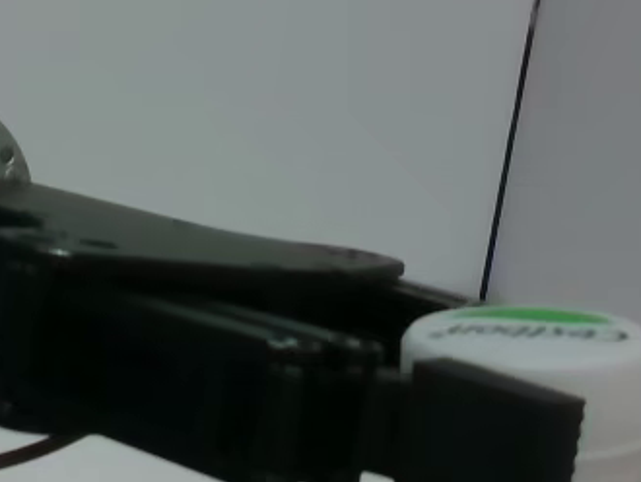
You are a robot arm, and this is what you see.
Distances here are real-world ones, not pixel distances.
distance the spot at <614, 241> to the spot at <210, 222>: 0.24 m
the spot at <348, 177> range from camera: 0.75 m
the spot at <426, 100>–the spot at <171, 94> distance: 0.16 m
